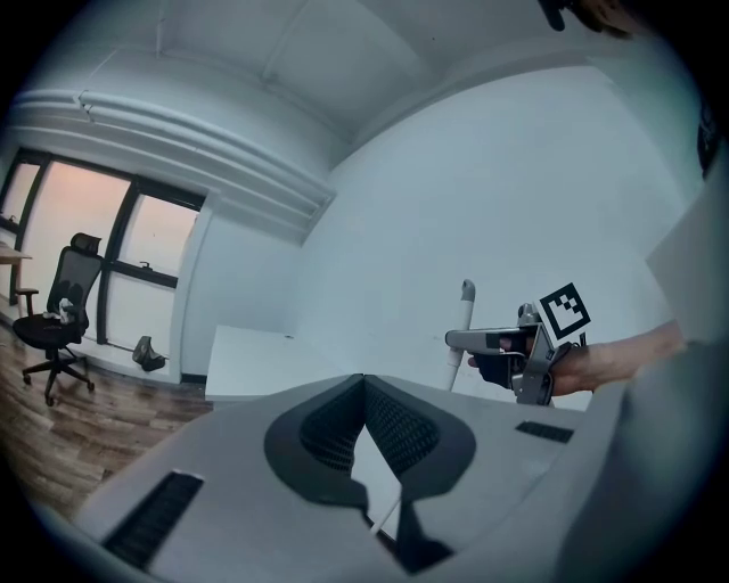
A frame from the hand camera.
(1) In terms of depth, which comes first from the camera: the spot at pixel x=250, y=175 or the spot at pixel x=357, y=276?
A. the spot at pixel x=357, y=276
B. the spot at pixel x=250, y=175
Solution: A.
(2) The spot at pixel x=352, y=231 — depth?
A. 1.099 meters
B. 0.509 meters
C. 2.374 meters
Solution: A.
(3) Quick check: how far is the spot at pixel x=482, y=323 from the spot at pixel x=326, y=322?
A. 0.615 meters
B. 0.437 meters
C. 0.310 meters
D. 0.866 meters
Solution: D.
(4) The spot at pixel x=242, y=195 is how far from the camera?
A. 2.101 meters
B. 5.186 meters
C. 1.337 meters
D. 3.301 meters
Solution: C.
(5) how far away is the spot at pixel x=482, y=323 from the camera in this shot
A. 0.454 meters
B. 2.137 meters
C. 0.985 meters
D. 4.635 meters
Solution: A.
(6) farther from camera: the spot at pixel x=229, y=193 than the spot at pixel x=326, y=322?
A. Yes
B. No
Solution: A.
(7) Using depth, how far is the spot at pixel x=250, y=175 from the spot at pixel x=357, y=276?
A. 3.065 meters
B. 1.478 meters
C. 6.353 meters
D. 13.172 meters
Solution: B.
